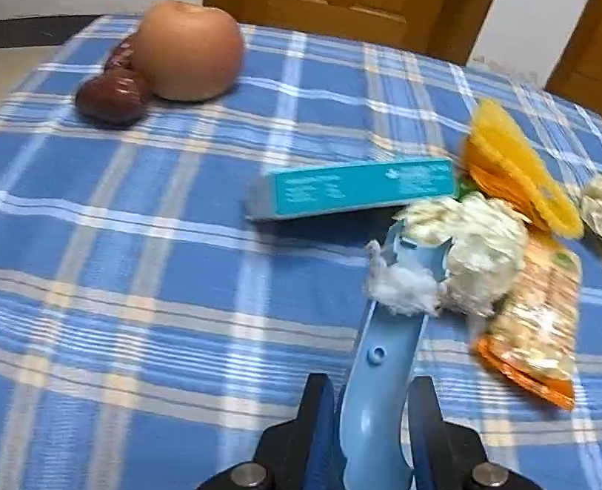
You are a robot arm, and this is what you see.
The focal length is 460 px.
> Which is farther away in this picture, the spot at pixel (x=418, y=318) or the spot at pixel (x=152, y=309)?
The spot at pixel (x=152, y=309)
> Is the spot at pixel (x=253, y=53) out past 20 cm from the camera? Return a boolean.
True
> Estimate how far the spot at pixel (x=152, y=309) lies from the spot at pixel (x=397, y=133) in the physical scene. No need to be exact.
Around 20 cm
> How far back from the lens is the spot at pixel (x=72, y=266)? No need to be exact.
Around 19 cm
> Is the spot at pixel (x=102, y=235) in excess of 30 cm from the lens? Return a boolean.
False
> Quick one: depth of the spot at pixel (x=225, y=419)? No need to be exact.
Around 15 cm
> Tell me how far into the scene the spot at pixel (x=397, y=133) sits, measured from the camera. No need to be exact.
Around 30 cm
